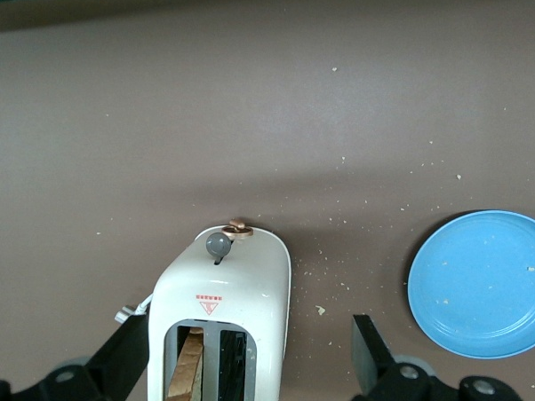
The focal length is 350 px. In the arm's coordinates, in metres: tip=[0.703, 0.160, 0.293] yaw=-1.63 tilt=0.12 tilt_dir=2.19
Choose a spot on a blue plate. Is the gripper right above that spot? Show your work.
Blue plate: pixel (482, 276)
Where the gripper would land: (286, 201)
Offset right in the picture ≈ 0.255 m
Offset up in the picture ≈ -0.101 m
Picture right, in the arm's axes = (cos(yaw), sin(yaw)) = (cos(-1.63), sin(-1.63)) = (-0.059, -0.998)
Picture up, in the arm's axes = (-sin(yaw), cos(yaw)) = (0.998, -0.059)
Move = offset right * picture right + offset up * picture up = 0.255 * (-0.059, -0.998) + (-0.101) * (0.998, -0.059) = (-0.116, -0.249) m
Goal = tip + move = (0.703, 0.160) + (-0.116, -0.249) = (0.587, -0.089) m
Length of the move = sqrt((-0.116)^2 + (-0.249)^2) = 0.275 m
Lined up (within 0.02 m)? 0.275 >= 0.02, so no
